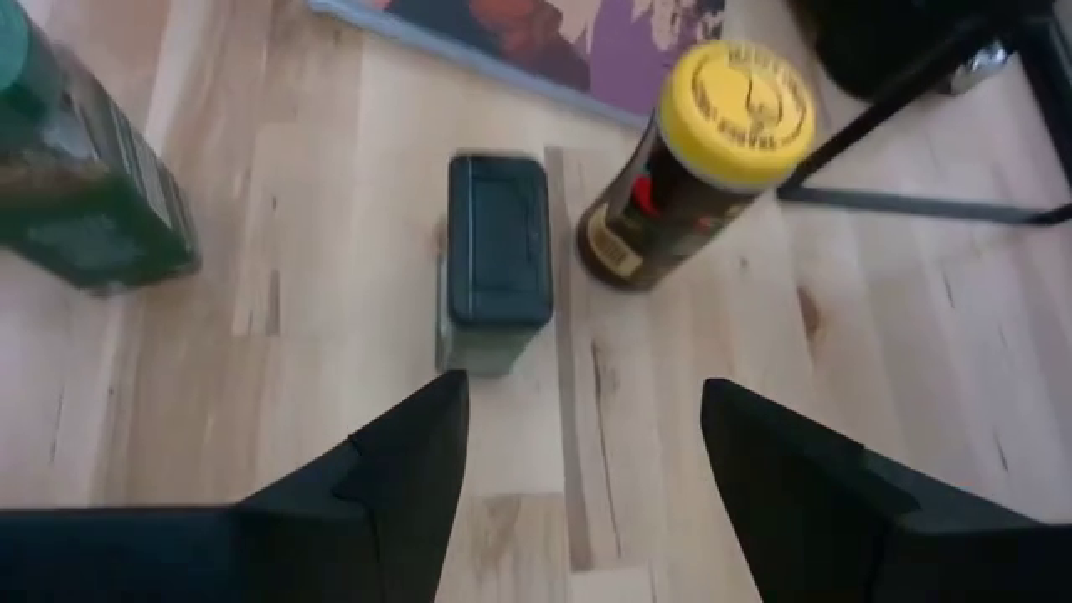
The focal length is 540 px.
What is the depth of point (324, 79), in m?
0.261
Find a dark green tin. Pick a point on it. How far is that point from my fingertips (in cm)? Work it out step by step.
Where the fingertips would meet: at (592, 397), depth: about 10.9 cm
Dark green tin: at (499, 260), depth: about 16.2 cm
Ahead = object depth - fingertip depth = 16.2 - 10.9 = 5.3 cm
Right of the fingertips: about -2.2 cm
Down from the fingertips: about -3.2 cm
Straight-line distance = sqrt(ahead^2 + right^2 + down^2) = sqrt(5.3^2 + (-2.2)^2 + (-3.2)^2) = 6.6 cm
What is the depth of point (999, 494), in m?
0.272
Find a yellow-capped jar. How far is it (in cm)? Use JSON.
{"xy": [709, 149], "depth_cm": 15.8}
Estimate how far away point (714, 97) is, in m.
0.160
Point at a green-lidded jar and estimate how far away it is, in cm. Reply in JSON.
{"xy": [76, 185], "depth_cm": 15.1}
